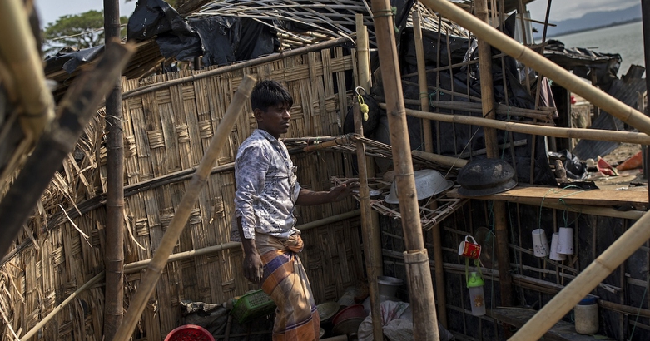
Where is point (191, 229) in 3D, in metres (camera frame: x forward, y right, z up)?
(5.84, -1.17, -0.52)

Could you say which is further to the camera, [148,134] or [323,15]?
[323,15]

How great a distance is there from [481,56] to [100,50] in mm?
2893

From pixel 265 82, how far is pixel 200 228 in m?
1.87

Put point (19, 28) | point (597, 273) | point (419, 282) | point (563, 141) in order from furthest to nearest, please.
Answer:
point (563, 141), point (419, 282), point (597, 273), point (19, 28)

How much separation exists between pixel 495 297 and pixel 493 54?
6.38 ft

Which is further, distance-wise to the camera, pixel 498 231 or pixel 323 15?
pixel 323 15

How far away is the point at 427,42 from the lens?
5778 mm

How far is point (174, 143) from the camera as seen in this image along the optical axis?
18.8 ft

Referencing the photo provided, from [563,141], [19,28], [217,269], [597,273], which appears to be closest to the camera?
[19,28]

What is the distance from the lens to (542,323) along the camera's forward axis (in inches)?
98.3

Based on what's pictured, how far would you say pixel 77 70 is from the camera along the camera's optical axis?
4.95m

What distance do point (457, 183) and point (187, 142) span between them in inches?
91.4

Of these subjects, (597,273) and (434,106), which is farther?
(434,106)

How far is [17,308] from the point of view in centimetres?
488

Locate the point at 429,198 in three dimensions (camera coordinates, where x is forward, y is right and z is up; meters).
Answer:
(5.43, 0.85, -0.23)

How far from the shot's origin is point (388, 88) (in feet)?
9.47

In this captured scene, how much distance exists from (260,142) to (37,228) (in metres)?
1.88

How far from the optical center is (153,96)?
5583 mm

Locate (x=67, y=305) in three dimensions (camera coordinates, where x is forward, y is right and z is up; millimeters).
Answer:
(5275, -2047, -1075)

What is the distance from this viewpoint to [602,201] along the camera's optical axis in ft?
14.1

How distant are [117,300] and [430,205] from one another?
2605 millimetres

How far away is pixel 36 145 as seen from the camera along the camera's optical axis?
1481 mm
